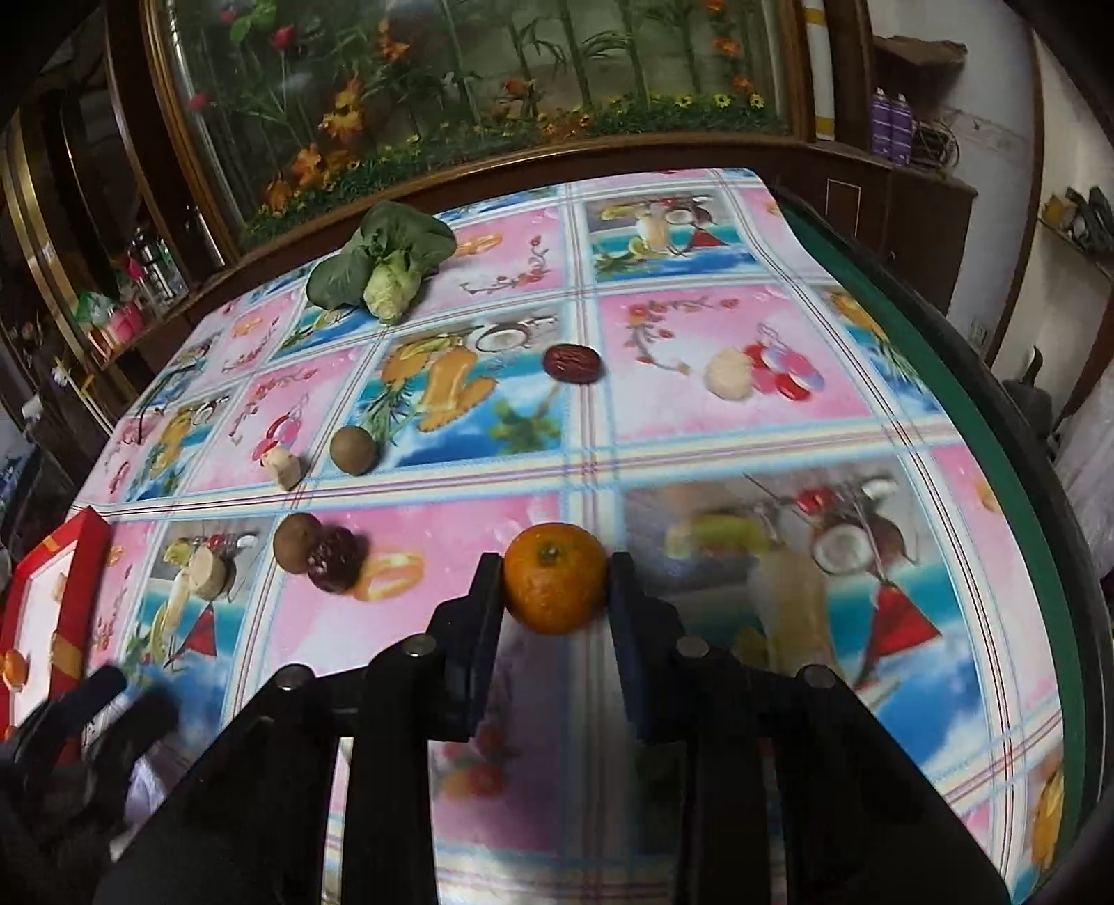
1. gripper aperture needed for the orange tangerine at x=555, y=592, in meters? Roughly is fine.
My estimate is 0.03 m.
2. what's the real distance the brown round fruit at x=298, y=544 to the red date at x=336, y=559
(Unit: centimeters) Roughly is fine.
Around 2 cm, point to point.
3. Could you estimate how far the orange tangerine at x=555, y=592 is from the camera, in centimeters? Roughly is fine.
About 10 cm from the camera.
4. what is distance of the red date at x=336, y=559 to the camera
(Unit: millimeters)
Maybe 142 mm.
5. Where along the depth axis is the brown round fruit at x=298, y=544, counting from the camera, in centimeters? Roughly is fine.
It's about 14 cm away.
